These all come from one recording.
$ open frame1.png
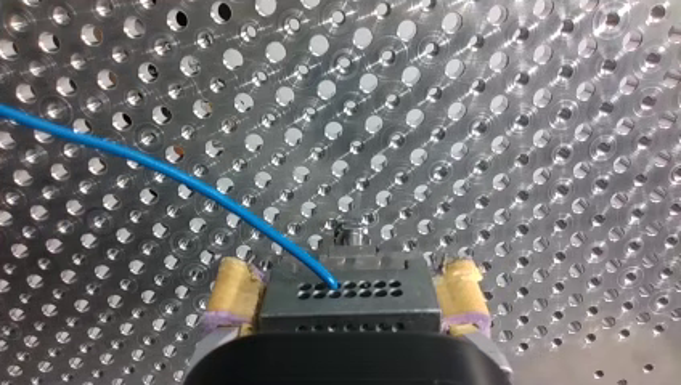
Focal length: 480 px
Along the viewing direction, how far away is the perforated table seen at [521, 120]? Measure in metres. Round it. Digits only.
0.23
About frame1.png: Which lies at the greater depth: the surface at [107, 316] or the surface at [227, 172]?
surface at [107, 316]
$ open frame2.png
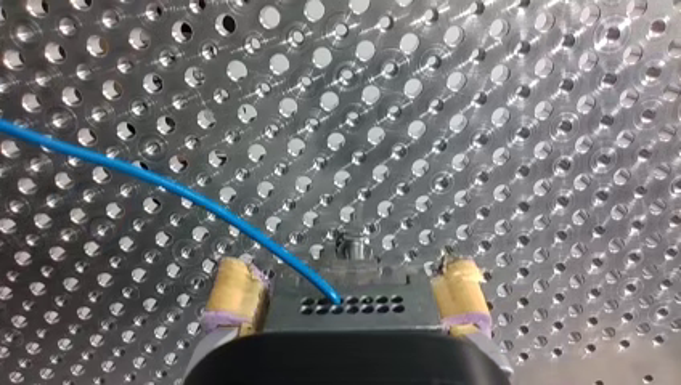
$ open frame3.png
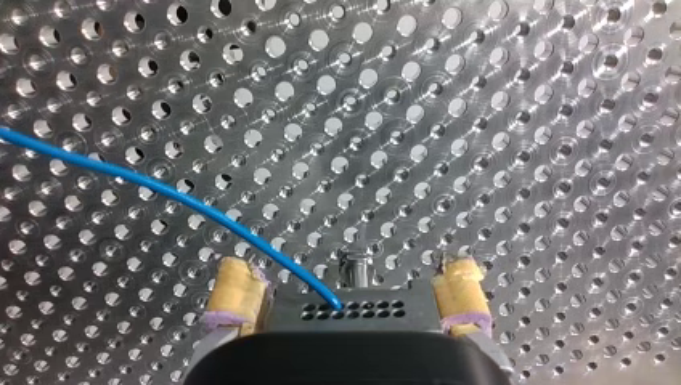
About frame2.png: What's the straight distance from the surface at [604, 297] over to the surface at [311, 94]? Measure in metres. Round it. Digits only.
0.20
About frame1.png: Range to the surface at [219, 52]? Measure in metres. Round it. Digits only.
0.22
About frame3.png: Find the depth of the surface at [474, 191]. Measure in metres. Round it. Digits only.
0.25
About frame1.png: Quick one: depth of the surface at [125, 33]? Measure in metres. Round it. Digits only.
0.22
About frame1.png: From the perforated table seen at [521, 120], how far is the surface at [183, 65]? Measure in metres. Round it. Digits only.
0.16
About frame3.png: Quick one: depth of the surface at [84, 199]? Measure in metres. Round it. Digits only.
0.25
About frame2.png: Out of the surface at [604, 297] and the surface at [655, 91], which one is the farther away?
surface at [604, 297]
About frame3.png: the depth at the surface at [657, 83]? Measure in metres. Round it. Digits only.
0.23
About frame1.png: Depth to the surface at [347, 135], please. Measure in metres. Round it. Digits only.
0.24
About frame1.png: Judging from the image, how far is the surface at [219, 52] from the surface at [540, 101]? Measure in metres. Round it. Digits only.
0.15
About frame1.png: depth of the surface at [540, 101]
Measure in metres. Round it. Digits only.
0.23
